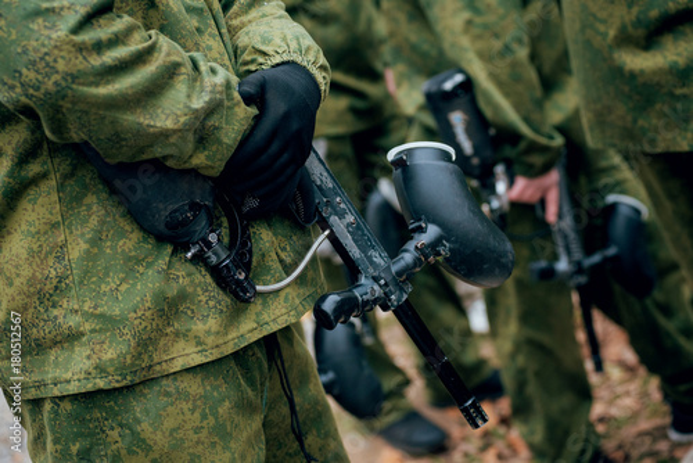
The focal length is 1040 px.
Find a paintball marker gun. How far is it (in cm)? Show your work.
Pixel: (351, 239)
Endpoints: (85, 151), (509, 272)
Span in the image = √((509 − 85)² + (272 − 151)²) = 441 px
Real span ≈ 54.0 cm
Distance = focal length × real span / span in the image = 1040 × 54.0 / 441 = 127.3 cm
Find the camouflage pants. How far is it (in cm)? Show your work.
Pixel: (423, 295)
Endpoints: (354, 137), (440, 401)
Span in the image = √((440 − 354)² + (401 − 137)²) = 278 px
Real span ≈ 60.7 cm
Distance = focal length × real span / span in the image = 1040 × 60.7 / 278 = 227.1 cm
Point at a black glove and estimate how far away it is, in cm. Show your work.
Pixel: (272, 139)
Endpoints: (250, 218), (294, 64)
Span in the image = √((294 − 250)² + (218 − 64)²) = 160 px
Real span ≈ 18.7 cm
Distance = focal length × real span / span in the image = 1040 × 18.7 / 160 = 121.5 cm
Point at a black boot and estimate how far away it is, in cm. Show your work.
Pixel: (415, 435)
Endpoints: (381, 430), (444, 441)
Span in the image = √((444 − 381)² + (441 − 430)²) = 64 px
Real span ≈ 13.5 cm
Distance = focal length × real span / span in the image = 1040 × 13.5 / 64 = 219.4 cm
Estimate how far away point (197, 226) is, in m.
1.205
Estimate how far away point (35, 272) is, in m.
1.177
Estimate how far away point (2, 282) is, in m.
1.193
